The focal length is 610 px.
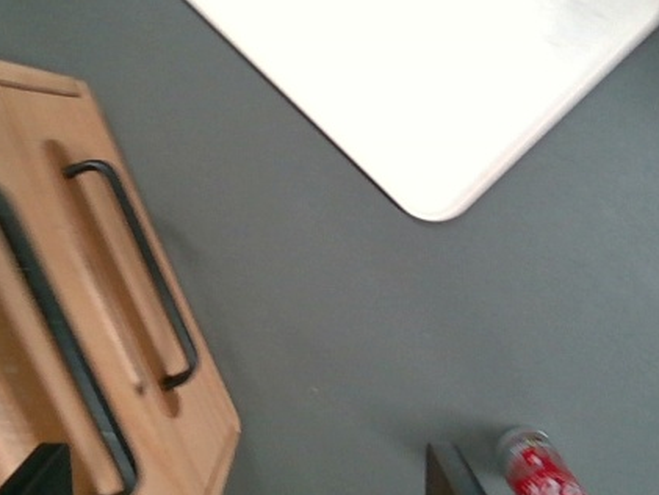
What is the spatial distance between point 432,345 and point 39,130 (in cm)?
36.9

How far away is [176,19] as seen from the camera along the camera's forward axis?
494 mm

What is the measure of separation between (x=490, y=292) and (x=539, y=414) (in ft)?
0.412

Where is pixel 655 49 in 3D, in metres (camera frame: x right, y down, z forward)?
(0.260, -0.159, 0.503)

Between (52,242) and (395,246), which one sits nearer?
(52,242)

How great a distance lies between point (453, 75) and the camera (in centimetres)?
50.5

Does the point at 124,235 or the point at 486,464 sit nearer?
the point at 124,235

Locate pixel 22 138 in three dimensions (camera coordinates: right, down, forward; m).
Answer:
(-0.188, -0.067, 0.355)

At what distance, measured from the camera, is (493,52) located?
1.647 feet

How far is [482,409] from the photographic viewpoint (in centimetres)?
56.4

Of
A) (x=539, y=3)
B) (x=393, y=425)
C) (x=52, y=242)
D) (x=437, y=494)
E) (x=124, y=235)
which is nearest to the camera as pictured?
(x=437, y=494)

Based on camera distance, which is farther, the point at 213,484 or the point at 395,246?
the point at 395,246

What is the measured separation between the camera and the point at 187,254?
53.6cm

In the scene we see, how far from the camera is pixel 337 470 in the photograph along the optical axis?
1.895 feet

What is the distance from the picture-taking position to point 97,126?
19.28 inches

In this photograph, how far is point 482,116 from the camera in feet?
1.679

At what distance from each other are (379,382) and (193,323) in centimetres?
17.9

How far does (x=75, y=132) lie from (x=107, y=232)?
0.085 meters

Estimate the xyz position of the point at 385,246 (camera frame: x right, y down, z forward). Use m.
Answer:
(0.048, -0.001, 0.535)

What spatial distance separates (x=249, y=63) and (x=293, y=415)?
321 mm

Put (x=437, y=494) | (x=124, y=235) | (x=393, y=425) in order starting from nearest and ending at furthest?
(x=437, y=494), (x=124, y=235), (x=393, y=425)

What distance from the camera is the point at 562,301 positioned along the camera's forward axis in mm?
545

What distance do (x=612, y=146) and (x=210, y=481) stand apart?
0.422 metres
